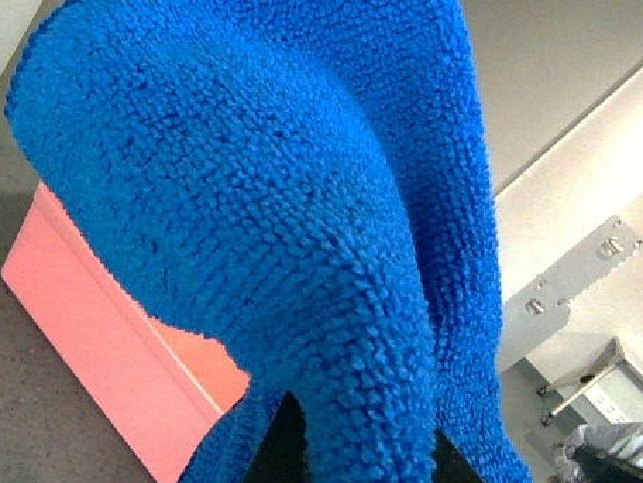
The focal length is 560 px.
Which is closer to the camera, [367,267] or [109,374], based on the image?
[367,267]

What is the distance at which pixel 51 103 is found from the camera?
0.089m

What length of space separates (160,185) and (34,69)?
0.032 meters

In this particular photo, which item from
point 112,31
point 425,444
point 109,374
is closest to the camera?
point 425,444

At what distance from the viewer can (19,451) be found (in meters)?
0.352

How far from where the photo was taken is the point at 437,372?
10.3cm

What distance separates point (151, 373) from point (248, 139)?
348 millimetres

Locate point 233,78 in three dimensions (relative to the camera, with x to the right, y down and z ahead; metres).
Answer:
(-0.014, -0.026, 0.091)

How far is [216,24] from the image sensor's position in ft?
0.333

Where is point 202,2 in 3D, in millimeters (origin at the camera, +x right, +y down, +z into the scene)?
(-22, -44, 104)

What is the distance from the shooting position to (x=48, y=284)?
420 mm

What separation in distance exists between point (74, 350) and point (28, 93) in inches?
14.86

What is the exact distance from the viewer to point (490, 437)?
107 millimetres

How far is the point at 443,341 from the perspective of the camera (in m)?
0.104

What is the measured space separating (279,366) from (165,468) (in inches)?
14.99

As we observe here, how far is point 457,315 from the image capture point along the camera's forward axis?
0.346ft

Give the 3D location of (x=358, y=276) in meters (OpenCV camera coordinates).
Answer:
(0.005, 0.004, 0.072)

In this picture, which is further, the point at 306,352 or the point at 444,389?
the point at 444,389

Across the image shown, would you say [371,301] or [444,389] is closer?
[371,301]

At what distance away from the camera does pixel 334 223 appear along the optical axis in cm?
7.6

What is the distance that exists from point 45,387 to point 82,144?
377 millimetres

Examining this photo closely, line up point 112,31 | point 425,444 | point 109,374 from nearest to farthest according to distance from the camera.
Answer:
point 425,444
point 112,31
point 109,374

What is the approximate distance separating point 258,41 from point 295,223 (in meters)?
0.045
